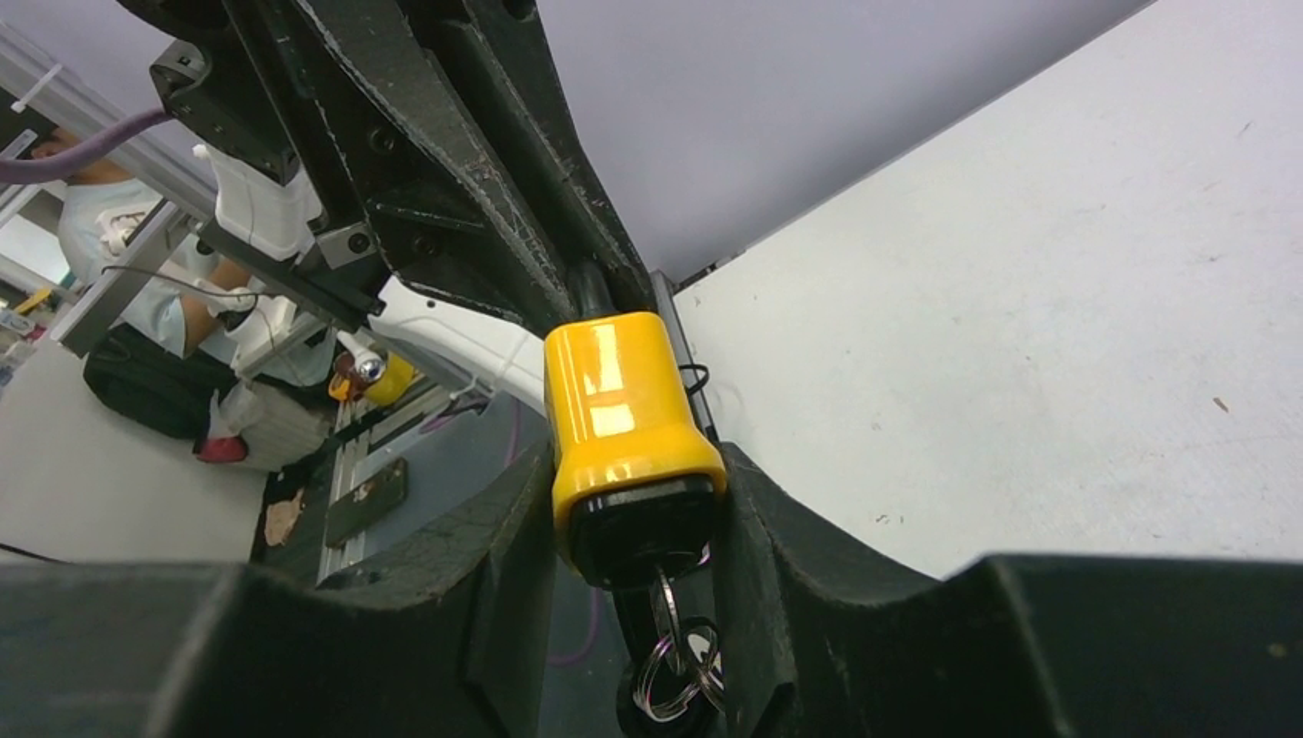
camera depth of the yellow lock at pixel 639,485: 10.4cm
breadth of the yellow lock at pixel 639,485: 2.5cm
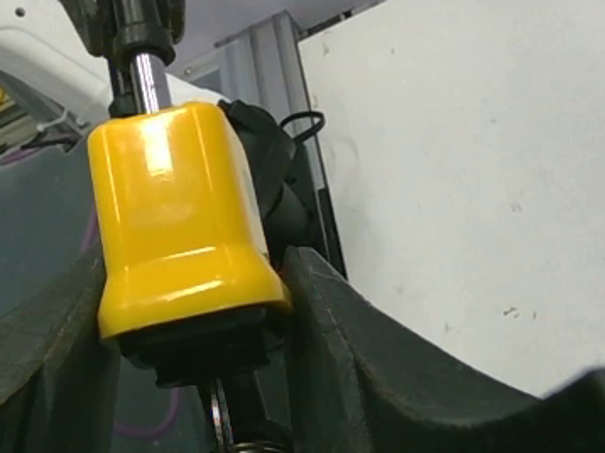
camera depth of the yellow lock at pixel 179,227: 10.9cm
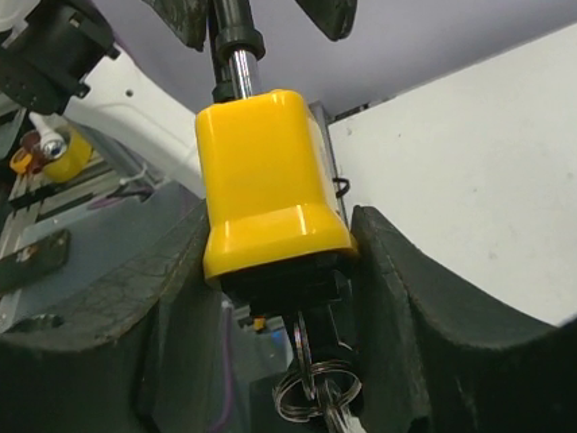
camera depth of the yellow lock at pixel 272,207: 10.7cm
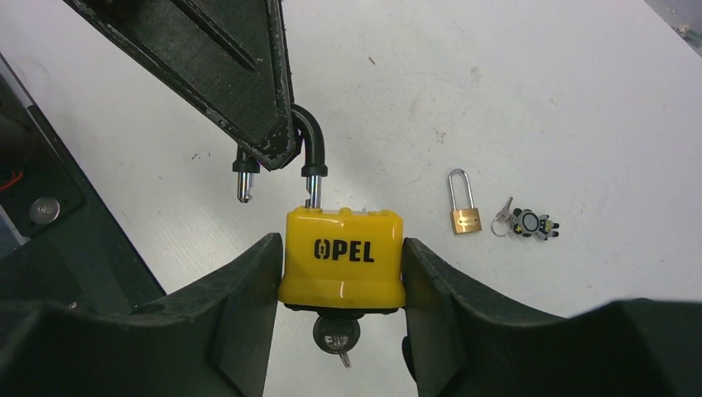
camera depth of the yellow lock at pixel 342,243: 13.2cm
